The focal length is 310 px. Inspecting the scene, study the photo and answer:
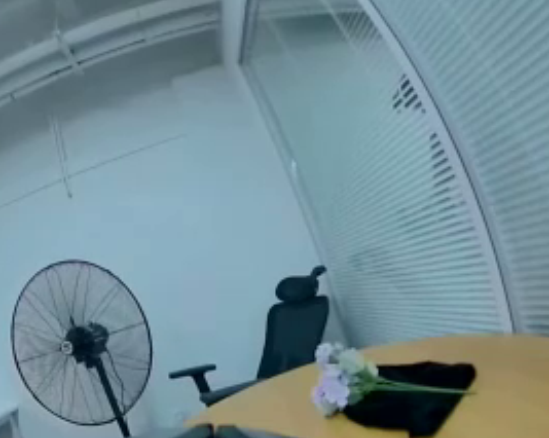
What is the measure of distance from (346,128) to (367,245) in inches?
18.42

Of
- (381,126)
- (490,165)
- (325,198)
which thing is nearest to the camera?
(490,165)

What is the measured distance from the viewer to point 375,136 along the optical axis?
1027mm

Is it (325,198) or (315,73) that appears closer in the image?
(315,73)

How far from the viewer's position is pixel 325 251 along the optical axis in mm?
1710

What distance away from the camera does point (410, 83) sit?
31.45 inches

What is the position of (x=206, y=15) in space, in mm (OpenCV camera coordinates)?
(-396, -1353, 1879)

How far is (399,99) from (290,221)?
1.17 m

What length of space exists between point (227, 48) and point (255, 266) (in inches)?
58.51

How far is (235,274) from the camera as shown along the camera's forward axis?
1839 millimetres

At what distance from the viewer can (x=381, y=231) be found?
45.14 inches

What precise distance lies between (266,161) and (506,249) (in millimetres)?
1563

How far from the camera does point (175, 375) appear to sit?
1.29 meters

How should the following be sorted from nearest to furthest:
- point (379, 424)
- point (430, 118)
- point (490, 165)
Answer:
point (379, 424), point (490, 165), point (430, 118)

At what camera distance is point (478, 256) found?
29.02 inches

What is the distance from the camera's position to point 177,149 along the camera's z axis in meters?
1.99

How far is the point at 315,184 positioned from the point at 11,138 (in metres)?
2.18

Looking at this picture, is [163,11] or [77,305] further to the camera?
[163,11]

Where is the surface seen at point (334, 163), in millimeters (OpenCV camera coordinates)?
(257, -240, 1358)

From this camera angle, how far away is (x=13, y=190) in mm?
1730

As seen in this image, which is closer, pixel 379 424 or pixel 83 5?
pixel 379 424

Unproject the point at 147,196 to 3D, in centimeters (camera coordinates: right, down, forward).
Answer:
(-80.5, -16.2, 188.0)

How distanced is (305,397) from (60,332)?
1156 mm
